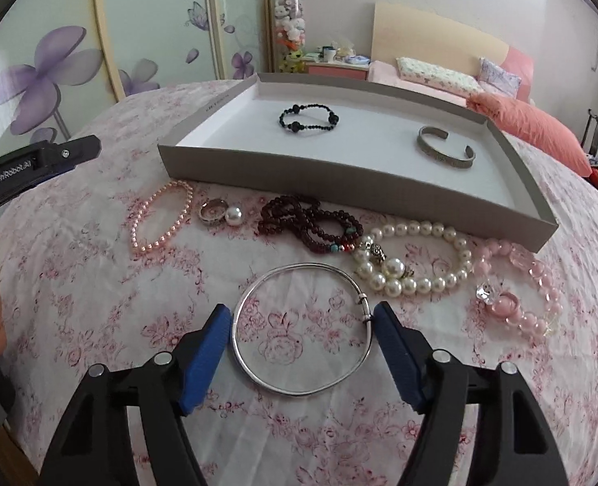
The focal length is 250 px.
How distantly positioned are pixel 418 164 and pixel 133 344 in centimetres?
25.3

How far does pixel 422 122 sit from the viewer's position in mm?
256

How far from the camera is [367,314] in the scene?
4.72 inches

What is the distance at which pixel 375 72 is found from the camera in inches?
54.26

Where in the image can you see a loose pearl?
(233,215)

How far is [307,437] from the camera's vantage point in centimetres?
8.5

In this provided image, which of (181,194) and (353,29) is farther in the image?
(353,29)

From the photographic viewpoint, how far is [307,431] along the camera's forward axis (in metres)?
0.087

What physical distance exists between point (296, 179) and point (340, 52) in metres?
2.041

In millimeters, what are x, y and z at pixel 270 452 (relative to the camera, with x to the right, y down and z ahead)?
(-13, 91, 81)

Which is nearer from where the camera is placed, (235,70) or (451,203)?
(451,203)

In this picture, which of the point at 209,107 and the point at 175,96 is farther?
the point at 175,96

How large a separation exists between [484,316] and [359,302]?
8.0 centimetres

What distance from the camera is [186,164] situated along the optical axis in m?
0.175

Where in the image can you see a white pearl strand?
(418,259)

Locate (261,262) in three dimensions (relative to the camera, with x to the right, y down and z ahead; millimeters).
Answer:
(-22, 11, 142)

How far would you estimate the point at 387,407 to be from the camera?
0.092m

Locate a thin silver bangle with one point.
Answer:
(303,328)

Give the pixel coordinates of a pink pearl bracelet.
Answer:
(161, 219)

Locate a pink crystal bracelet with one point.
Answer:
(519, 283)

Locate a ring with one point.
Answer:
(212,213)

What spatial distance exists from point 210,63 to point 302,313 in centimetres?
160.9

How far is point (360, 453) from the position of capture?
7.9 cm
